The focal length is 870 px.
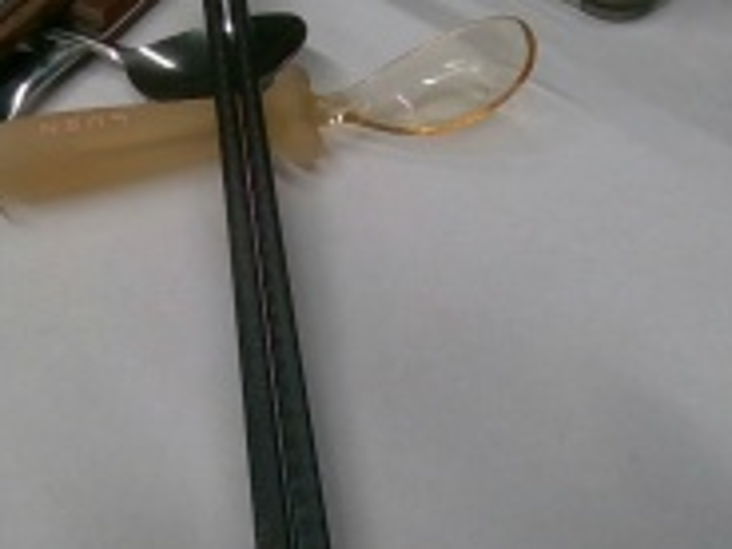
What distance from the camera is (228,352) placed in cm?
16.6

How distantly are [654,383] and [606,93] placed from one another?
0.081 m

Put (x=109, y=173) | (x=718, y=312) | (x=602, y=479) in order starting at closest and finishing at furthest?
1. (x=602, y=479)
2. (x=718, y=312)
3. (x=109, y=173)

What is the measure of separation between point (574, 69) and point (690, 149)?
0.036 m

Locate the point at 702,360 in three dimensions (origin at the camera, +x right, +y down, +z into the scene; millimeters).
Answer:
(59, 16, 161)

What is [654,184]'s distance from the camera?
191mm

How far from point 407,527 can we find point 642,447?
0.042 m

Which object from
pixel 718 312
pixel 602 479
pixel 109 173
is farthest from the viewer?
pixel 109 173

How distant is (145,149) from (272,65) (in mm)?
38

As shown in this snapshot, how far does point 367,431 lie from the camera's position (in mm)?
154

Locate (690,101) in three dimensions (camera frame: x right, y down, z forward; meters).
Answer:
(0.073, -0.039, 0.208)

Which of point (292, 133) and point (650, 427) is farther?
point (292, 133)

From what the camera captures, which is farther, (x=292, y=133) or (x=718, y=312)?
(x=292, y=133)

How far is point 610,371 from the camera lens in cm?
16.0

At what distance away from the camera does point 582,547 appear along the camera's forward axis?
0.139 m

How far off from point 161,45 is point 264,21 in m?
0.029

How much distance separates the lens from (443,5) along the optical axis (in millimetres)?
238

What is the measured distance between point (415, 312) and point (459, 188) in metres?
0.035

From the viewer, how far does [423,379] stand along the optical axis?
16.0 centimetres

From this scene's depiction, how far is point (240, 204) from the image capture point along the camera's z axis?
0.597ft

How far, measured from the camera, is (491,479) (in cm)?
14.7

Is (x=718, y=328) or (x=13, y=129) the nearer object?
(x=718, y=328)

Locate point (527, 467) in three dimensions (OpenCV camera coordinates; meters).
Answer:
(0.027, 0.033, 0.148)
